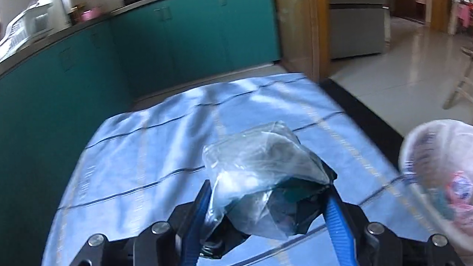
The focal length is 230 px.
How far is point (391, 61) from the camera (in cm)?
181.8
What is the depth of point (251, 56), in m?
1.796
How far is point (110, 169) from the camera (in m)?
0.335
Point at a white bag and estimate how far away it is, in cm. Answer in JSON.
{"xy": [438, 149], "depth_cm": 36.7}
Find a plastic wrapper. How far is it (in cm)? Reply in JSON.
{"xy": [267, 181], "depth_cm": 9.2}
